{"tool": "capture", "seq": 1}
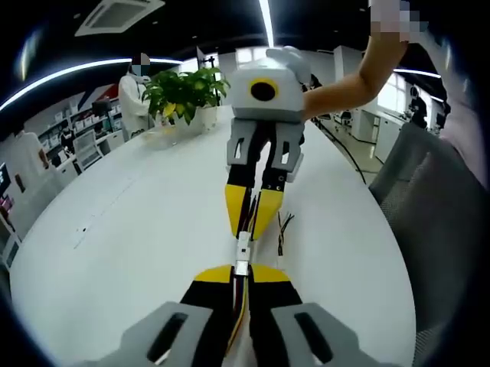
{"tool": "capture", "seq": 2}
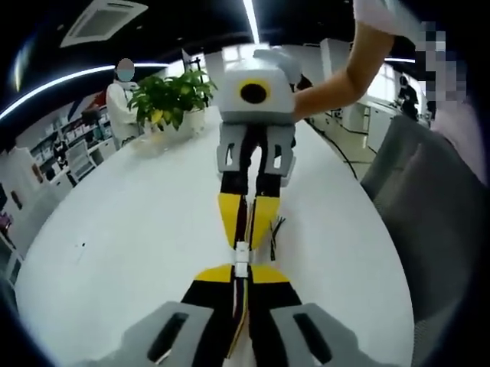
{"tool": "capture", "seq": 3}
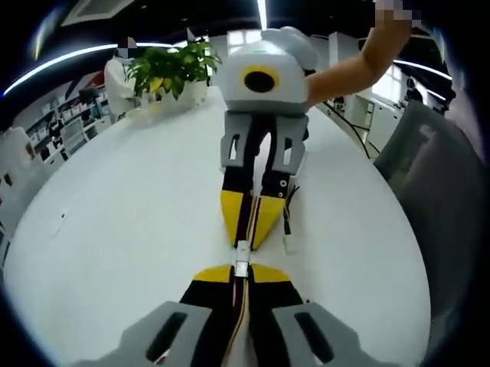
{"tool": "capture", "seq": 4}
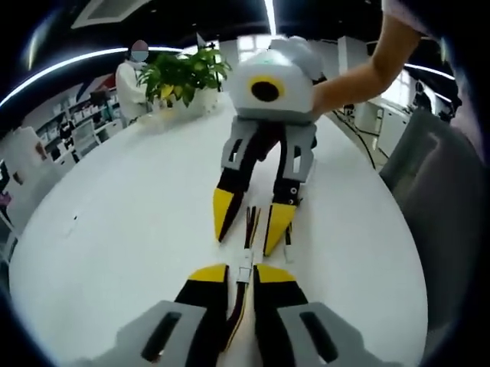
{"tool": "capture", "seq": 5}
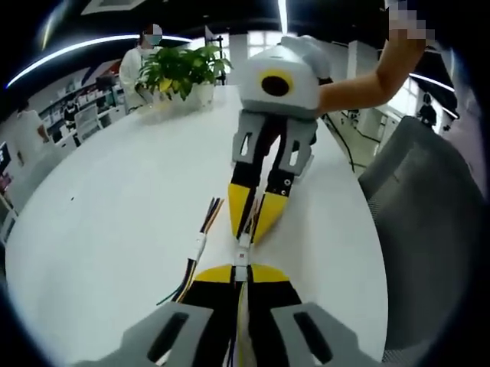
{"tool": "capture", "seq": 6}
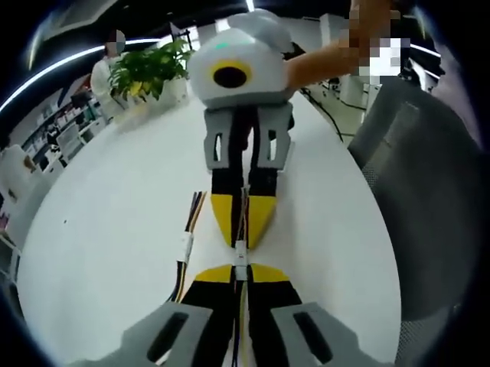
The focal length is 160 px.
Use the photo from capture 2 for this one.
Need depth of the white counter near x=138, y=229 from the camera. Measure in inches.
9.9 in
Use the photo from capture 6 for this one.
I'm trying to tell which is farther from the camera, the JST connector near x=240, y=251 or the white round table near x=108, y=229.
the white round table
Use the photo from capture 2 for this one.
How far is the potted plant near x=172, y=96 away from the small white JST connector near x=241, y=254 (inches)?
24.6 in
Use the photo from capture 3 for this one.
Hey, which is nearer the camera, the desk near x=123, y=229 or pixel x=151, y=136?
the desk near x=123, y=229
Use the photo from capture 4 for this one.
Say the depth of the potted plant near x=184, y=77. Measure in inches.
18.2 in
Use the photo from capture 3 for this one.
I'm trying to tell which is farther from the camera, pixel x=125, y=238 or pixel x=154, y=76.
pixel x=154, y=76
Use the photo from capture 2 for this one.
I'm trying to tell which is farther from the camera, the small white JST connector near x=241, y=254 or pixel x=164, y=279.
pixel x=164, y=279
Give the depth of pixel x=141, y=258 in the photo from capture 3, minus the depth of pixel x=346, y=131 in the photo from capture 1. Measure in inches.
-129.0 in
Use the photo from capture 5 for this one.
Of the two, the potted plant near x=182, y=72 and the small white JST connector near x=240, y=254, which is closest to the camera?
the small white JST connector
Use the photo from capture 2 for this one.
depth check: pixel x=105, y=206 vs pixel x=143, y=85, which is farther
pixel x=143, y=85
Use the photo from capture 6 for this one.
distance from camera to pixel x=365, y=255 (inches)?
4.9 in
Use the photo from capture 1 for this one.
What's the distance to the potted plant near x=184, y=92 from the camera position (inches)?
20.4 in
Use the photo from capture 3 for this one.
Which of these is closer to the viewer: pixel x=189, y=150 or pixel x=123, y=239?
pixel x=123, y=239
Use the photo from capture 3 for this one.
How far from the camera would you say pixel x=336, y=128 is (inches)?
14.8 in
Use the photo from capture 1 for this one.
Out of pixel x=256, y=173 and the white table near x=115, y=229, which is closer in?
the white table near x=115, y=229
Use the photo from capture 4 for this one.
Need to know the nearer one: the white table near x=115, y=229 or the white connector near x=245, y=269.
the white connector
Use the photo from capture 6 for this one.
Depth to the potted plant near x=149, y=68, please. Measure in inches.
15.5 in
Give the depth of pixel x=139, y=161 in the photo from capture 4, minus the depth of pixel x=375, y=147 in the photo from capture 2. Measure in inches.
-64.0 in
